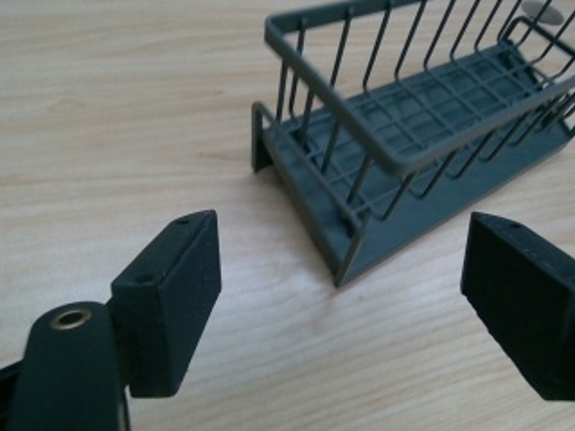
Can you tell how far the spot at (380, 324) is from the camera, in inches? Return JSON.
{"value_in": 8.2}
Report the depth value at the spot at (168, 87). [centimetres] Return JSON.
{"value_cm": 28.5}
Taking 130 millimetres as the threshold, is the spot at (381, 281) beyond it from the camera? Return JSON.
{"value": true}
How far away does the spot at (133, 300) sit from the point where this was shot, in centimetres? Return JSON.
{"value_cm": 6.7}
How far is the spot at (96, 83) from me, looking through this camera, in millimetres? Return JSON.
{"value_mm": 278}
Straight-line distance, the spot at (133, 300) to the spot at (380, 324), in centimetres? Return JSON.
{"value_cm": 16.7}
